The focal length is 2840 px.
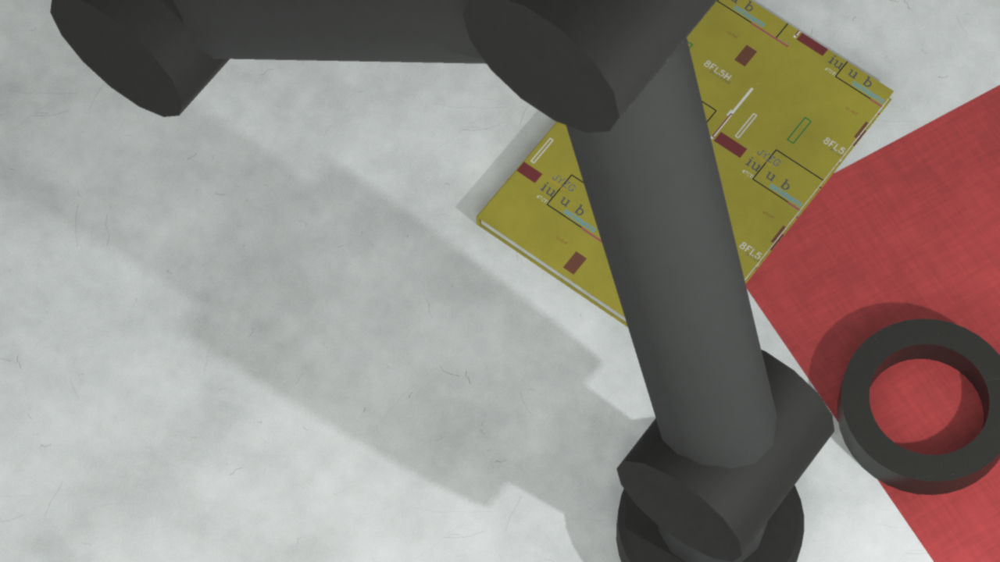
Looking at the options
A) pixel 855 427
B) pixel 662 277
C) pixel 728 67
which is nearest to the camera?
pixel 662 277

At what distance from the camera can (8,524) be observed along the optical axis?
5.847 ft

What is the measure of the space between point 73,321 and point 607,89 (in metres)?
0.67

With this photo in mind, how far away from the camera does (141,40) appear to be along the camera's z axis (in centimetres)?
142.1

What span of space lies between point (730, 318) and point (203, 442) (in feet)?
1.48

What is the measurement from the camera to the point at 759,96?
1.90m

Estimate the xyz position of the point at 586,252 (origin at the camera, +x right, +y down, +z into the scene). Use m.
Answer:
(0.056, -0.019, 1.850)

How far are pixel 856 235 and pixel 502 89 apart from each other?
257mm

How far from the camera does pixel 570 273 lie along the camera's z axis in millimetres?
1844

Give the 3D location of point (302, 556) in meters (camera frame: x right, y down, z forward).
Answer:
(-0.123, 0.172, 1.774)

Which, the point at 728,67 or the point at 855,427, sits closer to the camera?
the point at 855,427

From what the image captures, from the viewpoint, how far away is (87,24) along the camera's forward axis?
1448mm

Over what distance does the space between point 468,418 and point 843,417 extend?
23.8 cm

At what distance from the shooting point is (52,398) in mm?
1818

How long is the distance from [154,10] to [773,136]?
583 millimetres

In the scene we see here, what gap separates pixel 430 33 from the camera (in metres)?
1.33

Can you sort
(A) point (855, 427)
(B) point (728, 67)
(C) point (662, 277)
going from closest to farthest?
(C) point (662, 277)
(A) point (855, 427)
(B) point (728, 67)

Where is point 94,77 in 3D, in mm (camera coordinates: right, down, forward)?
(-273, -137, 1917)

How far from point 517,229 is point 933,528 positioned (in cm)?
33.0

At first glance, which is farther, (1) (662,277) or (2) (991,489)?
(2) (991,489)

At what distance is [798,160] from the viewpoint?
1879 mm

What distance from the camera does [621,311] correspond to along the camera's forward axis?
1.83m
